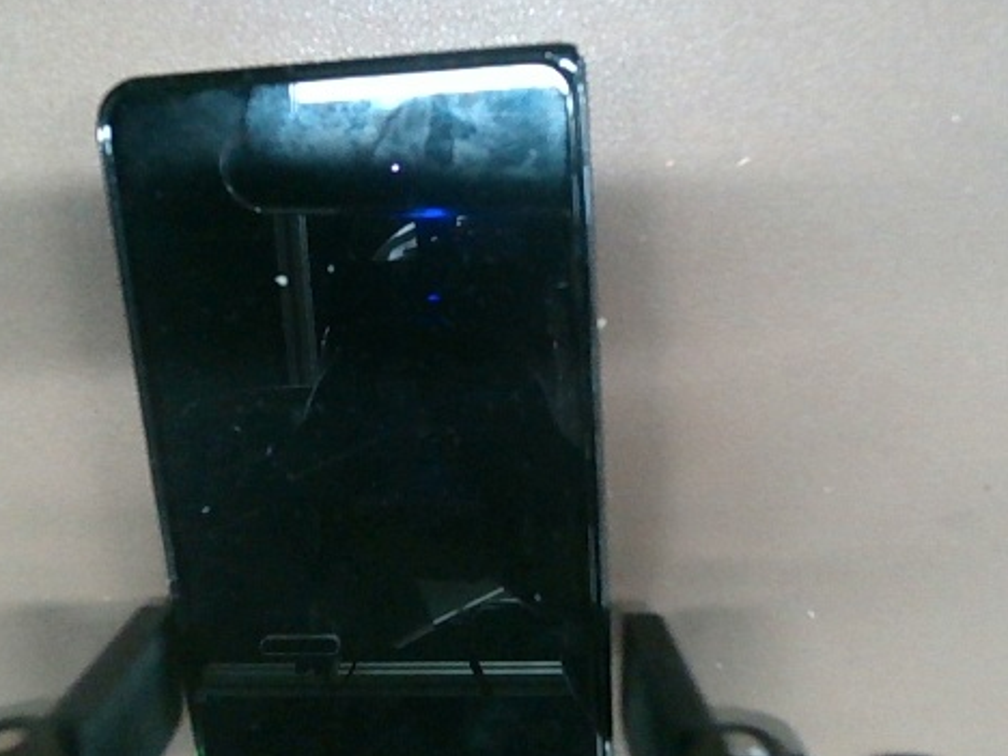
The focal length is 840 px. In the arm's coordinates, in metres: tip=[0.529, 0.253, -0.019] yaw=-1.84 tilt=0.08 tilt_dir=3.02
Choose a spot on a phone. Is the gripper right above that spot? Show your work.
Phone: at (356, 244)
Spot straight below the gripper: (409, 638)
Gap right in the picture ≈ -0.004 m
Gap up in the picture ≈ 0.080 m
Picture right, in the arm's axes = (cos(yaw), sin(yaw)) = (cos(-1.84), sin(-1.84)) = (-0.266, -0.964)
Picture up, in the arm's axes = (-sin(yaw), cos(yaw)) = (0.964, -0.266)
Move = gap right × picture right + gap up × picture up = -0.004 × (-0.266, -0.964) + 0.080 × (0.964, -0.266) = (0.078, -0.017) m
Target = tip + move = (0.529, 0.253) + (0.078, -0.017) = (0.607, 0.236) m
Distance to move = √(0.078² + (-0.017)²) = 0.080 m
Lined up (within 0.02 m)? 0.080 ≥ 0.02, so no
